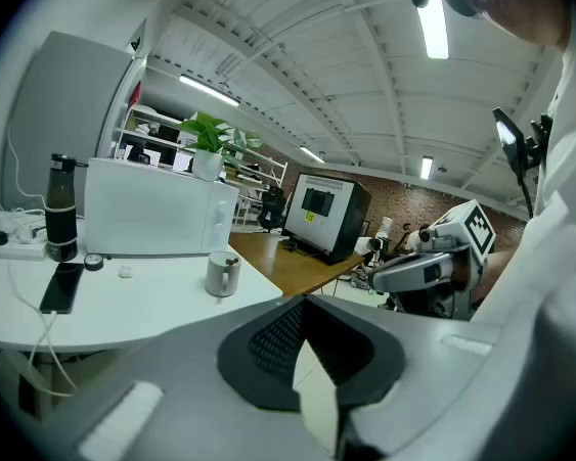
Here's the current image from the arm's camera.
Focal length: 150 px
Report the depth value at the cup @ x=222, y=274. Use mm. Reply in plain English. The cup @ x=222, y=274 is at a depth of 341 millimetres.
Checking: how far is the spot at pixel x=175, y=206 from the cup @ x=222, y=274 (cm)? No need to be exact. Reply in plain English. From the spot at pixel x=175, y=206 to the cup @ x=222, y=274 it is 25 centimetres.
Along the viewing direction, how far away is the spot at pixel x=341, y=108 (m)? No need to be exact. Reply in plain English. The spot at pixel x=341, y=108 is at a depth of 2.26 metres.
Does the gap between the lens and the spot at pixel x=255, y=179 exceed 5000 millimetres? no
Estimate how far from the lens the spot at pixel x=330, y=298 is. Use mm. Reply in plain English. From the viewpoint of this photo, the spot at pixel x=330, y=298 is 106 millimetres away.
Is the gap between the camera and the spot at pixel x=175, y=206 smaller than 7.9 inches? no
